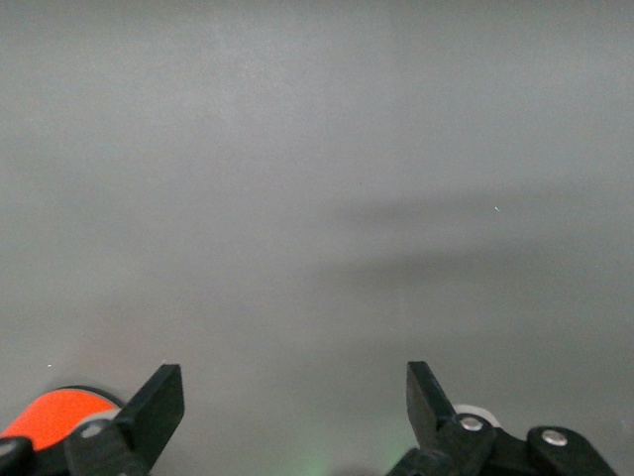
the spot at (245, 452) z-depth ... 657 millimeters
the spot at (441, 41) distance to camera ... 469 millimeters
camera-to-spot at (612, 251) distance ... 543 millimeters
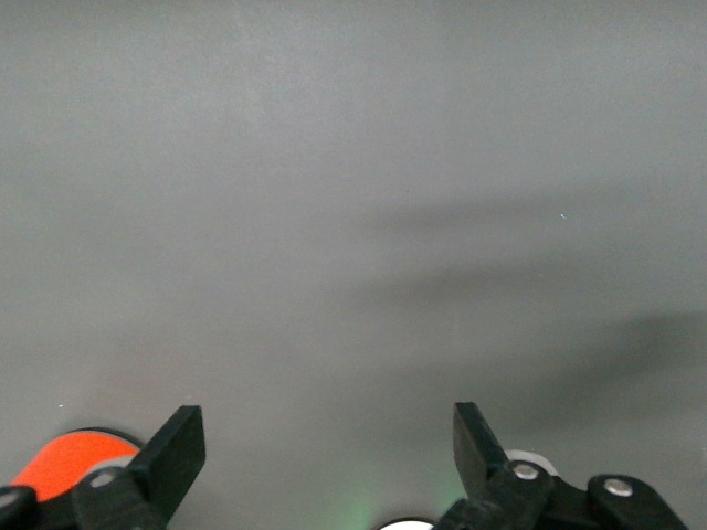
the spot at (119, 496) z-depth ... 100 millimeters
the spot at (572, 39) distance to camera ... 456 millimeters
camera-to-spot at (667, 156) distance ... 494 millimeters
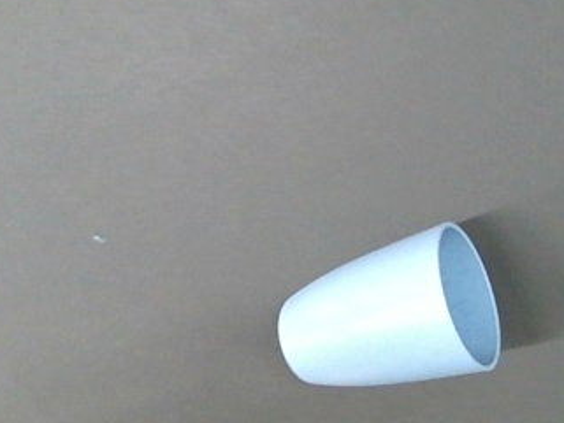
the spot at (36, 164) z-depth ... 469 millimeters
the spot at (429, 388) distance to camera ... 409 millimeters
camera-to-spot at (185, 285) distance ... 452 millimeters
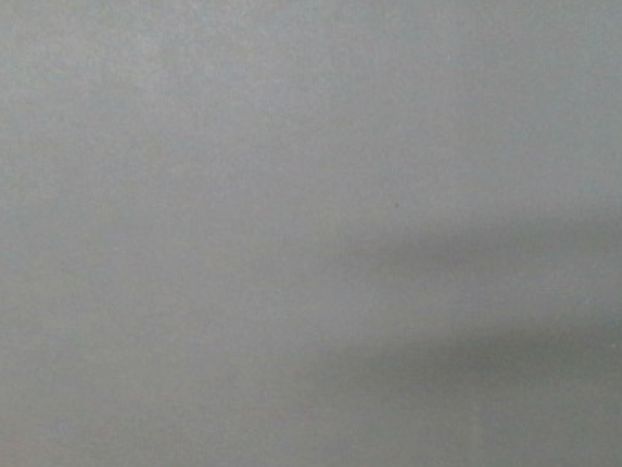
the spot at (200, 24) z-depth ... 503 millimeters
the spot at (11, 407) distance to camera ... 561 millimeters
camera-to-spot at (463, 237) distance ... 524 millimeters
